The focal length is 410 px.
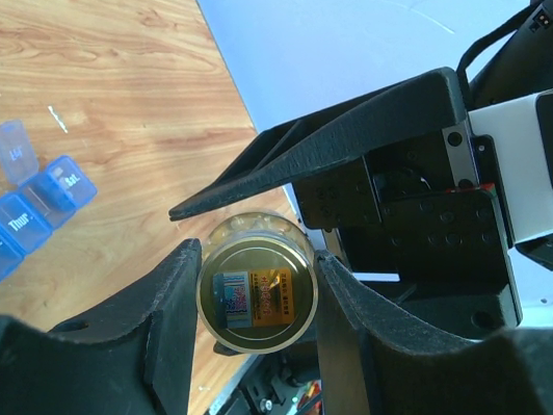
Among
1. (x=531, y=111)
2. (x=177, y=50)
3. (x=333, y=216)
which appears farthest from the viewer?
(x=177, y=50)

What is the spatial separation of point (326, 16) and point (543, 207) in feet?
2.052

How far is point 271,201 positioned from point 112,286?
0.342m

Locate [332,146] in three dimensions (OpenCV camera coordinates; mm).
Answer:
(22, -25, 163)

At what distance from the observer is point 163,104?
48.6 centimetres

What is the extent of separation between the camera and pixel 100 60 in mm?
415

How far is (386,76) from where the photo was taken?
2.231 ft

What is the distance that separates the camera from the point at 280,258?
13.0cm

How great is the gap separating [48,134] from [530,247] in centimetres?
36.3

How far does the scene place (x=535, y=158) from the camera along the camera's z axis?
155mm

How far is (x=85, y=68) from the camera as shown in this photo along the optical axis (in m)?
0.394

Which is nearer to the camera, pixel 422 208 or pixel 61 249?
pixel 422 208

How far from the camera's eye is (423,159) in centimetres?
17.6

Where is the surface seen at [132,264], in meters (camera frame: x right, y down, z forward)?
(-0.128, 0.051, 0.357)

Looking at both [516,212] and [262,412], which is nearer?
[516,212]

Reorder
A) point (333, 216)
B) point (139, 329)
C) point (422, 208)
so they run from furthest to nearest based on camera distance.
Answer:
point (333, 216)
point (422, 208)
point (139, 329)

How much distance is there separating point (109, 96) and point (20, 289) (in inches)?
8.74

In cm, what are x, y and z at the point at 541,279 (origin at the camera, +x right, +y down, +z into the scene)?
(42.2, 11.5, 65.9)

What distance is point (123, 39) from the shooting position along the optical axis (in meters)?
0.462

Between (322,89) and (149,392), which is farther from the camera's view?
(322,89)

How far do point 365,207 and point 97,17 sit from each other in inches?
15.73

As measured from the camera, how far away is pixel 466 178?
165 millimetres

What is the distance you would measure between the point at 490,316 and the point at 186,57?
0.529 meters
